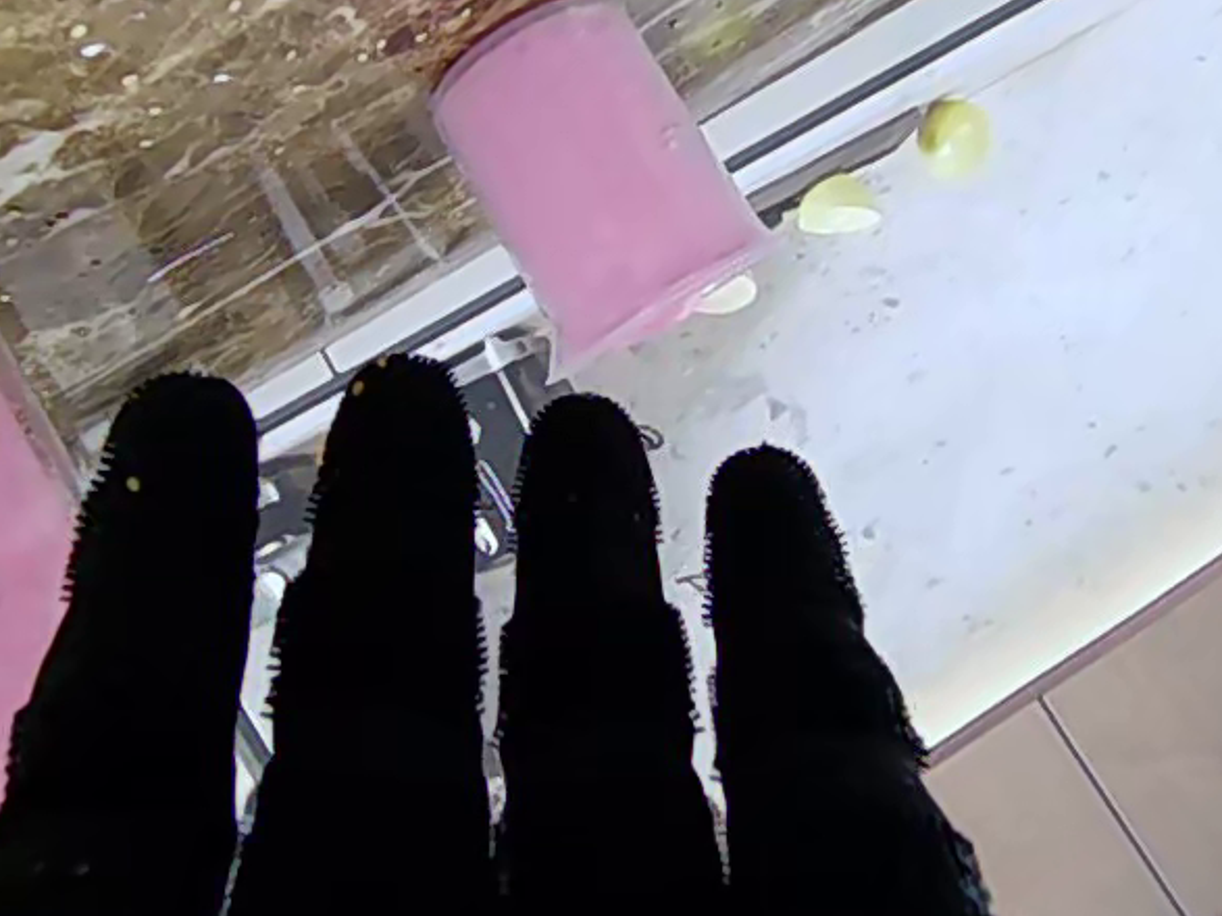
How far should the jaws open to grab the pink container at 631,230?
5 centimetres
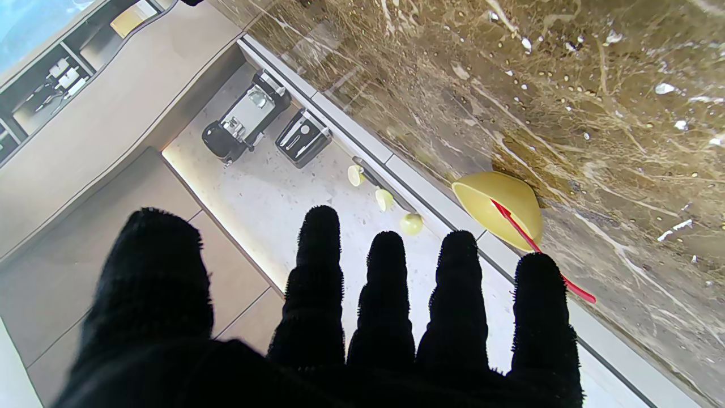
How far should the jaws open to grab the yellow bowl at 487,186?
9 centimetres
